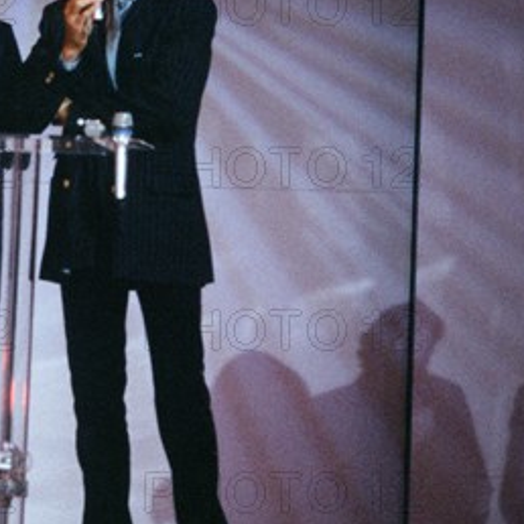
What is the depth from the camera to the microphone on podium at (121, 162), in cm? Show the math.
Opposite edges: (122, 111), (122, 200)
True size parallel to the image plane ≈ 21.2 cm
Size in pixels = 200 − 111 = 89 px
Focal length ≈ 3680 px
Depth = focal length × true size / size in pixels = 3680 × 21.2 / 89 = 876.6 cm
